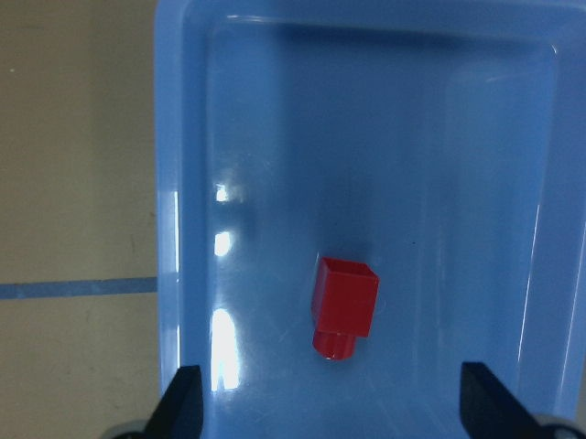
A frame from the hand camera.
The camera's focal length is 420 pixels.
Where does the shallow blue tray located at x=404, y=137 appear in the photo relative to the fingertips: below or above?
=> above
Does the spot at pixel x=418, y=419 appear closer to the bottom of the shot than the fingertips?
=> yes
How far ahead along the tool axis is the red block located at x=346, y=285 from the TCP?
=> 9 centimeters
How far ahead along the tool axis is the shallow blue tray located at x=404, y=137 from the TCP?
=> 12 centimeters
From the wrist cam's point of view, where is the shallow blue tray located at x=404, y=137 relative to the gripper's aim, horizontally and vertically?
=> 5 centimeters right and 10 centimeters up
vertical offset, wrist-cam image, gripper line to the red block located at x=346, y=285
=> 1 centimeter up
